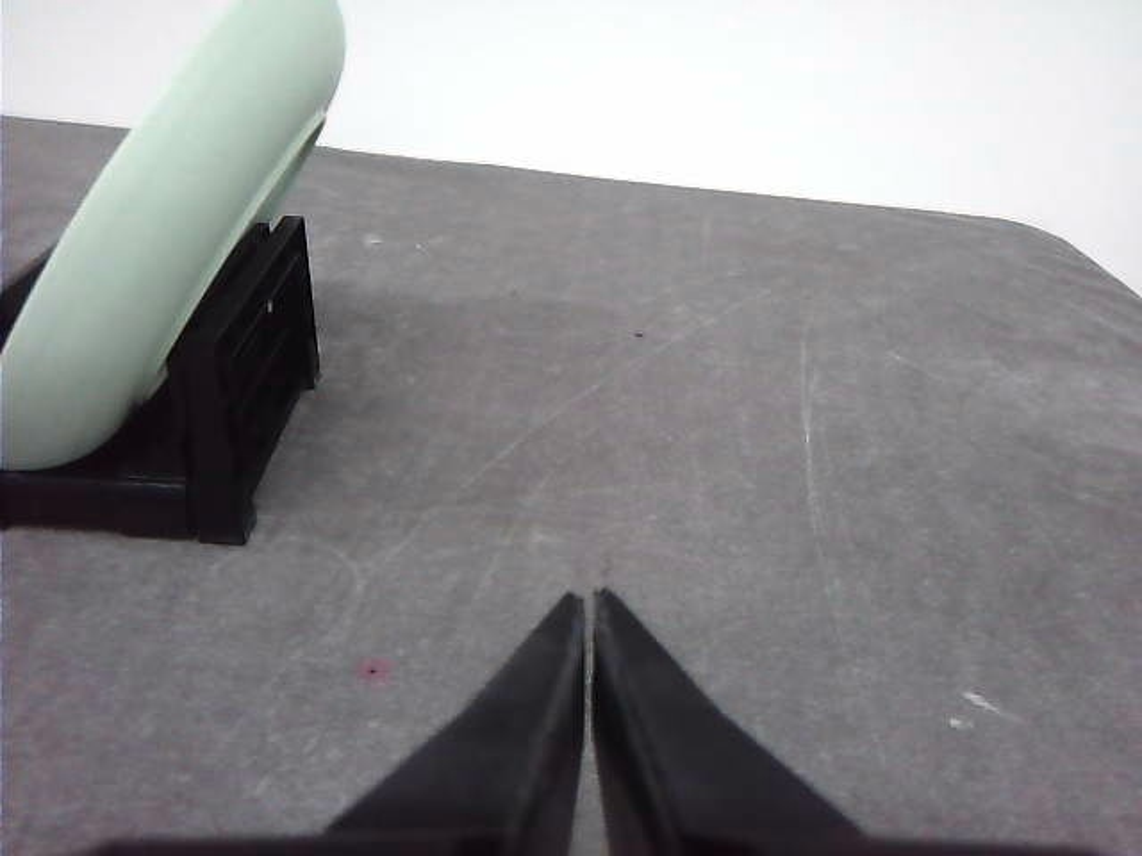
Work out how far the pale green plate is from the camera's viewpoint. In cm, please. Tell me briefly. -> Looks like 20.6 centimetres.
